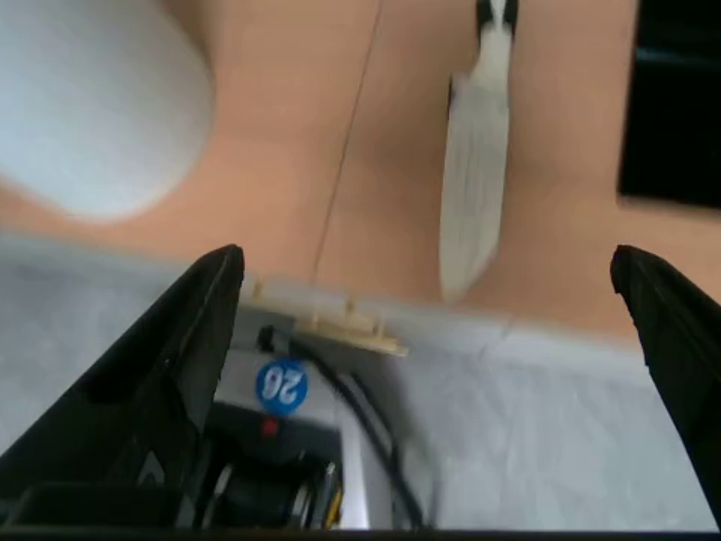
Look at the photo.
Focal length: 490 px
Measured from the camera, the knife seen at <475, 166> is 13.9 in away.
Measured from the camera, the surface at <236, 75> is 16.2 in away.
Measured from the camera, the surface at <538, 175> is 14.0 in away.
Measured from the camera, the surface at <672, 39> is 14.3 in away.
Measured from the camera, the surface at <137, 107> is 12.6 in away.
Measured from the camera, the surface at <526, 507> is 38.5 in away.
